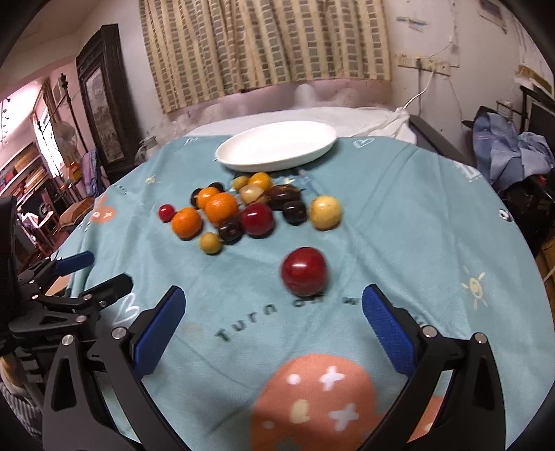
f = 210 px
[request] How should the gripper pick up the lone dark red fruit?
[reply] Close the fingers gently around its sides so it doesn't bruise or roll away.
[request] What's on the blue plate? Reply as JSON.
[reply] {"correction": "The plate is white, not blue", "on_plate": "nothing"}
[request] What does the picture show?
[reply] Dark gripper fingers reach over a table with a blue-green patterned cloth, holding a cluster of round fruit-like items, a separate dark red one and a white plate, with a curtained window behind.
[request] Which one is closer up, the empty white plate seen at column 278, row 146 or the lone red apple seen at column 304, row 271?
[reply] lone red apple
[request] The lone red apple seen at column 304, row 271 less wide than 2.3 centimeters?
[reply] no
